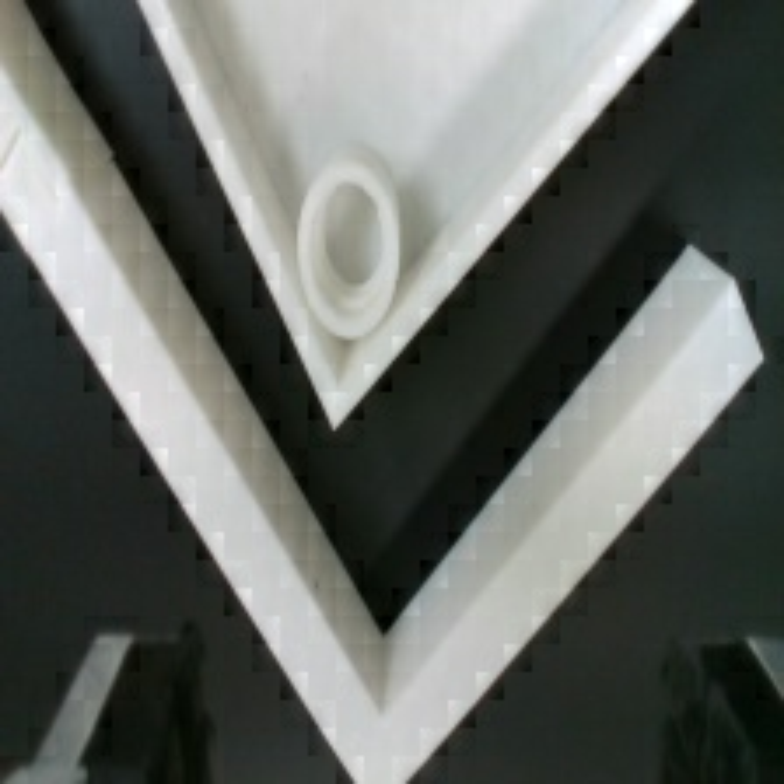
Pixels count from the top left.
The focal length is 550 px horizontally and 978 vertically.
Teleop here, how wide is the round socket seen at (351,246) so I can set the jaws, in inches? 1.3
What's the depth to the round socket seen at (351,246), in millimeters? 201
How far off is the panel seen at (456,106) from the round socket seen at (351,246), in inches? 1.8
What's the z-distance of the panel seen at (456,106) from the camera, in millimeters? 191
